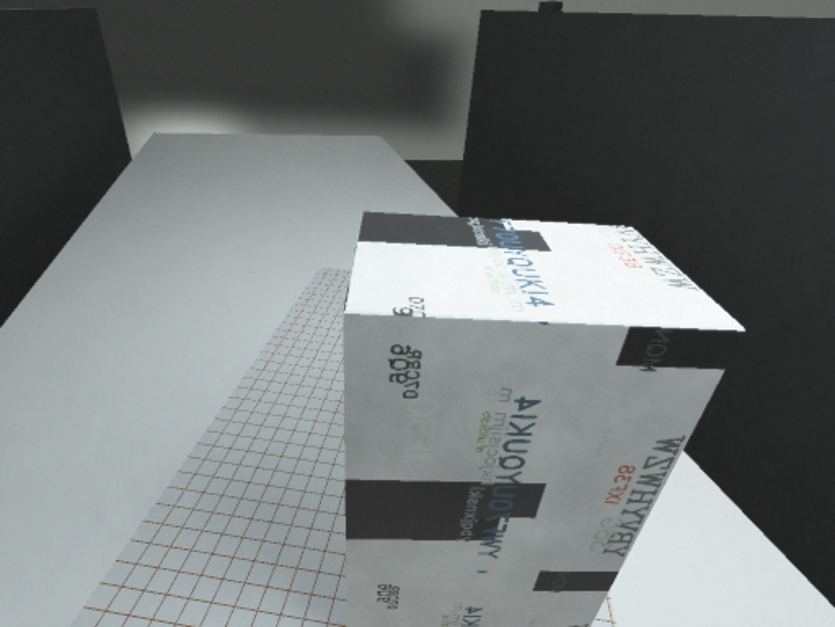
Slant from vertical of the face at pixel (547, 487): 0 deg
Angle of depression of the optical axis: 32 deg
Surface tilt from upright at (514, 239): 90 deg
